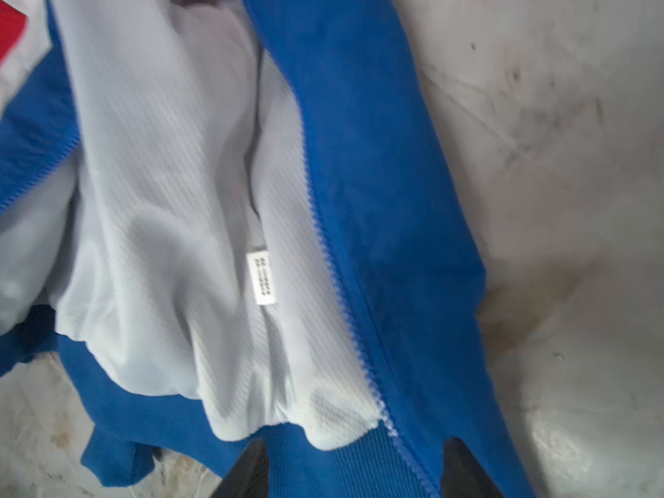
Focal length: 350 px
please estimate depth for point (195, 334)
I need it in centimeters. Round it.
I'd say 17 cm.

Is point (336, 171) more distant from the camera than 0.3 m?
No.

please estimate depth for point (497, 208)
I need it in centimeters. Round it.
The depth is 13 cm.

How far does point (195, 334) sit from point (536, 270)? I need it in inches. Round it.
About 6 in, straight-line.

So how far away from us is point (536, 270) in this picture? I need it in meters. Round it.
0.12 m from the camera.

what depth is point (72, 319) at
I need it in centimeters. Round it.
It's roughly 24 cm from the lens.

